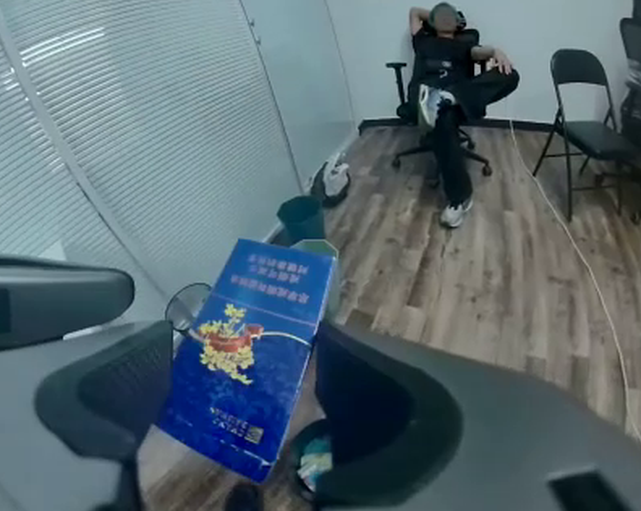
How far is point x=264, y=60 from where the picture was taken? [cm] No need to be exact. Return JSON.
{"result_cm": 105}
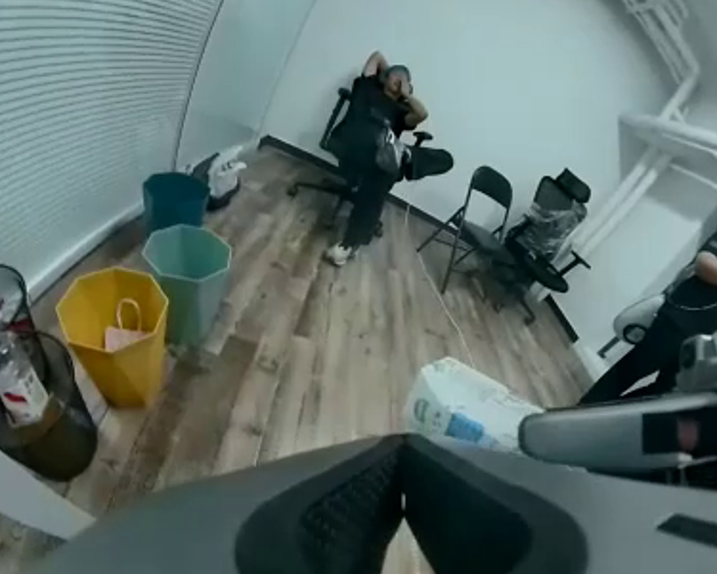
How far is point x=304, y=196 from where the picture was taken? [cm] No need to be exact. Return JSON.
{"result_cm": 192}
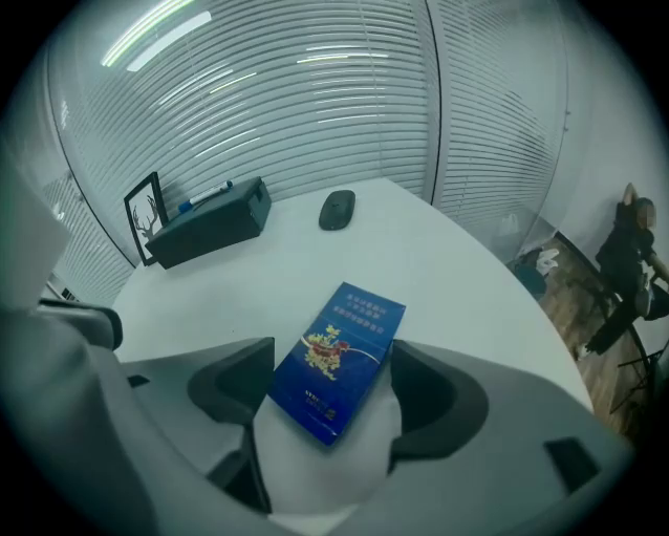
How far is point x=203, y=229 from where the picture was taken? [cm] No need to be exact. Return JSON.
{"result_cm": 21}
